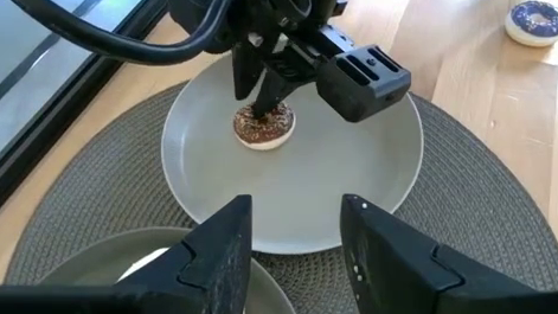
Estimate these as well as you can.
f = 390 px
wrist frame vert delta from the gripper axis to the tiny donut @ [536, 20]: Up 0.046 meters.
the chocolate donut @ [262, 133] depth along approach from fingertips: 0.186 meters.
remaining stroke from fingertips to the tiny donut @ [536, 20]: 0.266 meters.
